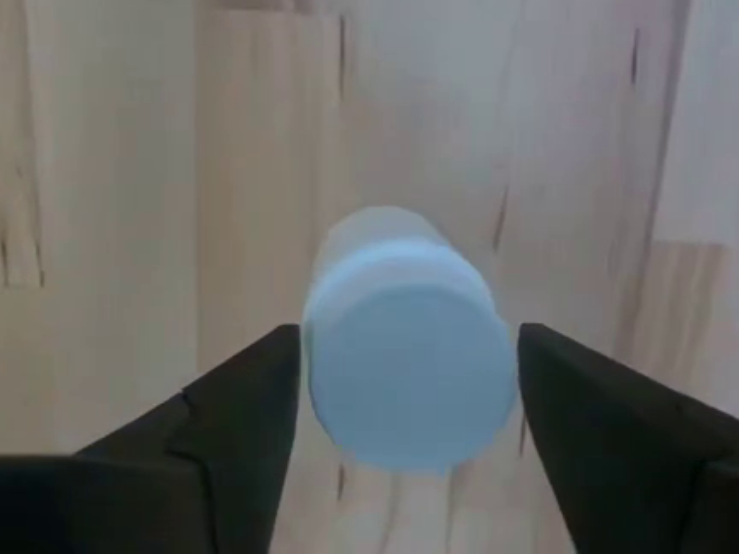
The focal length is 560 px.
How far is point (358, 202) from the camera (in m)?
0.157
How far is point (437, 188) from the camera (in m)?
0.156
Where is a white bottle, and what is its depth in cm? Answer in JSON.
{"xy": [411, 356], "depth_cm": 9.3}
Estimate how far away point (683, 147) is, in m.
0.155
